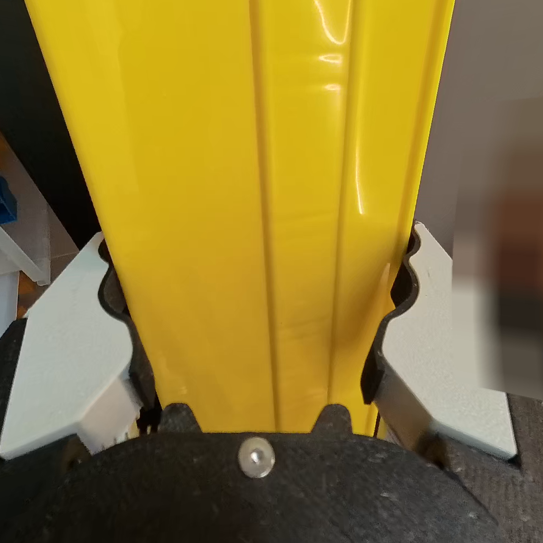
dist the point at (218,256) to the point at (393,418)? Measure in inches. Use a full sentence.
As the crow flies, the point at (218,256) to the point at (393,418) is 2.6 inches.
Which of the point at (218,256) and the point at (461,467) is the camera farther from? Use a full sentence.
Between the point at (218,256) and the point at (461,467), the more distant from the lens is the point at (218,256).
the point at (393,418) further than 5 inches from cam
no
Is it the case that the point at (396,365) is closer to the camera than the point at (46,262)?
yes
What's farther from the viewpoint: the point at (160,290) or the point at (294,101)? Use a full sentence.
Comparing how far the point at (160,290) and the point at (294,101) are from the camera, the farther is the point at (160,290).
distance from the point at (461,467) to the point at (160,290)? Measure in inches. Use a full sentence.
Taking depth into account, the point at (461,467) and the point at (160,290) are 3.6 inches apart.
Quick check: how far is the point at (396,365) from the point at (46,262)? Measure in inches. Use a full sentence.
Measured point to point, the point at (396,365) and the point at (46,262) are 13.9 inches apart.
